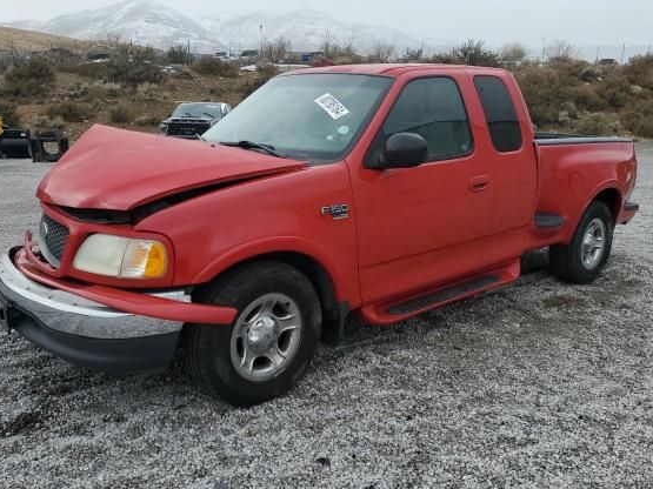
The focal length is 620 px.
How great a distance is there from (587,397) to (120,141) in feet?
10.3

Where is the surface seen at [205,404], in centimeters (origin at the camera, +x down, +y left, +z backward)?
(89, 67, -343)

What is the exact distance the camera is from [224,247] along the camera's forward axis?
3046mm

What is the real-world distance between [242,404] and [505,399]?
4.92 feet

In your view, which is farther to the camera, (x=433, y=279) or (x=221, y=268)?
(x=433, y=279)

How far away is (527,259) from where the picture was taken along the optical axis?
663cm

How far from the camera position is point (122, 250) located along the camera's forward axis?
2956mm

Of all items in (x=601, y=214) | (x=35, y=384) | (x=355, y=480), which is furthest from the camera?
(x=601, y=214)

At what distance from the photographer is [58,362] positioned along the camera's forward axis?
12.7 ft

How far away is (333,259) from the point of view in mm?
3509

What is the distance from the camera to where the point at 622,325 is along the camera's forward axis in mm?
4799

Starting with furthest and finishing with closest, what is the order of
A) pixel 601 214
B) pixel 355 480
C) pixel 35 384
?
pixel 601 214
pixel 35 384
pixel 355 480

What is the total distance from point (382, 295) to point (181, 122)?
12.5 m

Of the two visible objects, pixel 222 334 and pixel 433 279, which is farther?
pixel 433 279

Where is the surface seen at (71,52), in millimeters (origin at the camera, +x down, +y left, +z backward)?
(-15059, 19988, -47663)

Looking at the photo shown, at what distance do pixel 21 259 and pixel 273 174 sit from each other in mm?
1594

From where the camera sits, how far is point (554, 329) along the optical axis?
15.3 feet

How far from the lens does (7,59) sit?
3547cm

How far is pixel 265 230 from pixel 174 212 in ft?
1.56

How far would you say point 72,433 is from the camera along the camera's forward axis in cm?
312

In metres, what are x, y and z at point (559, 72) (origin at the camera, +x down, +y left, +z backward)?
(-8.94, -12.08, -32.10)

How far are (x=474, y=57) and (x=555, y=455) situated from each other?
99.9 ft

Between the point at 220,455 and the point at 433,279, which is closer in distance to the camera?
the point at 220,455
